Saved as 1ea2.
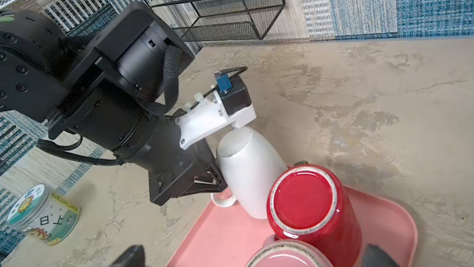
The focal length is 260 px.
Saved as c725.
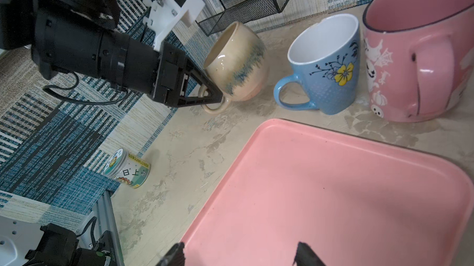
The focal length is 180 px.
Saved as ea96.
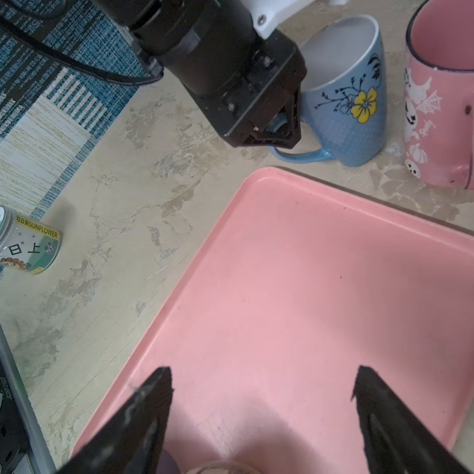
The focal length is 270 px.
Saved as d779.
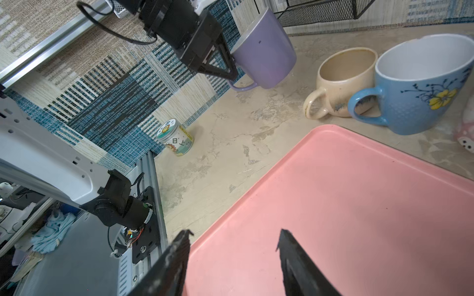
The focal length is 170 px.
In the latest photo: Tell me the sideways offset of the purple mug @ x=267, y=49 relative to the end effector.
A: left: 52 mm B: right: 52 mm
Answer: B
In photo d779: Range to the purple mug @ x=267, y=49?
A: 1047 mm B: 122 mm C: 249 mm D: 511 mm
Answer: C
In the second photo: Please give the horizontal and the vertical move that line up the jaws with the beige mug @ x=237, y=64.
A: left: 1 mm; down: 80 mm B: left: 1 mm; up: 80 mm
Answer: B
